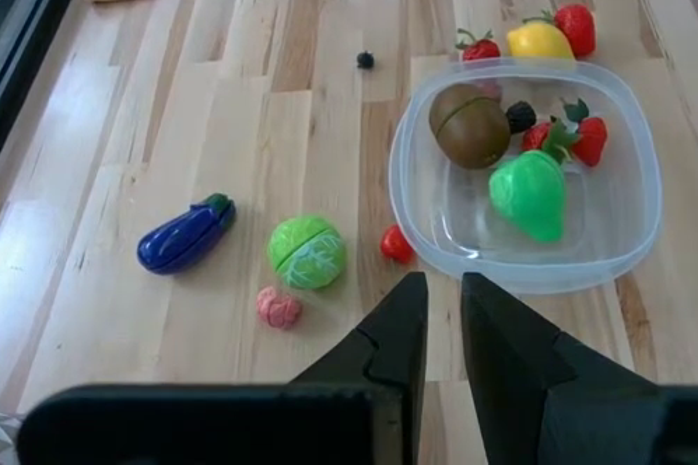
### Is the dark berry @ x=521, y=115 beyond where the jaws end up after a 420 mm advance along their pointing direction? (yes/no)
no

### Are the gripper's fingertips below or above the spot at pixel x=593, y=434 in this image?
The gripper's fingertips appear above the spot at pixel x=593, y=434 in the image.

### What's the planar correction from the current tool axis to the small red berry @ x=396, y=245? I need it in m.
It's 0.021 m to the left and 0.071 m down.

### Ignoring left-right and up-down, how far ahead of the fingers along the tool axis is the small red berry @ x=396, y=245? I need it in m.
About 0.191 m, forward only.

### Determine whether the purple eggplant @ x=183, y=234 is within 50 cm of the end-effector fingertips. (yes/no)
yes

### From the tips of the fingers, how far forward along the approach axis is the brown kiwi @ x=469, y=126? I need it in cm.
23.0 cm more.

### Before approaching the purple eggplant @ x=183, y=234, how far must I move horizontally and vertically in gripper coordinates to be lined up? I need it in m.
The in-plane displacement from the gripper axis to the purple eggplant @ x=183, y=234 amounts to 0.169 m to the left and 0.064 m down.

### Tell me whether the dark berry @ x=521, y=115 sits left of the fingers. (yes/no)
no

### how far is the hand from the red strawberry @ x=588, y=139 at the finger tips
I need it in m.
The red strawberry @ x=588, y=139 is 0.265 m away.

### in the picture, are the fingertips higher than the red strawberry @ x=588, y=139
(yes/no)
No.

